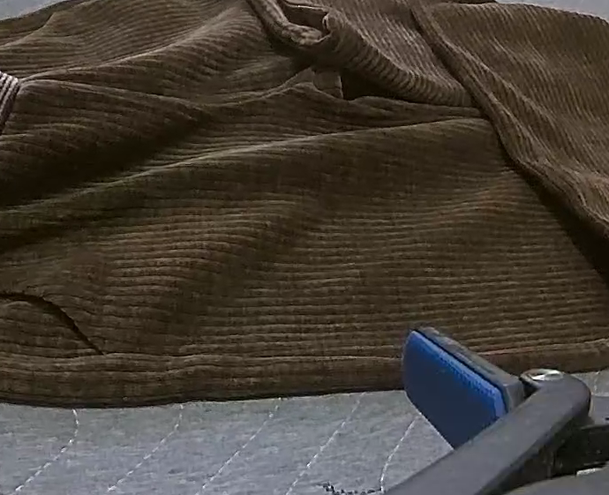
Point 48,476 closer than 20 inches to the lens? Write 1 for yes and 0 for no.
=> 1
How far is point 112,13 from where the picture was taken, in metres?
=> I'd estimate 0.503 metres.
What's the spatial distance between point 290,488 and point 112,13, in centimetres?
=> My estimate is 40.1 centimetres.
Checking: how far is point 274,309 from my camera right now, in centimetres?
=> Somewhere near 35.1 centimetres.
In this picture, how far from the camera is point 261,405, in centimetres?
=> It's about 32.0 centimetres away.
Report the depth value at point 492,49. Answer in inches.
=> Roughly 21.5 inches from the viewpoint.
